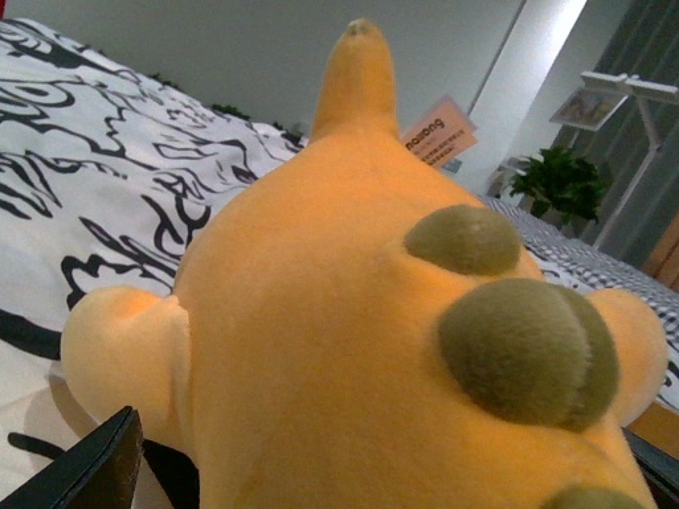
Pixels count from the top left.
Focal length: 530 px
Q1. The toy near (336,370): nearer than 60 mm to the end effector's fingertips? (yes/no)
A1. Yes

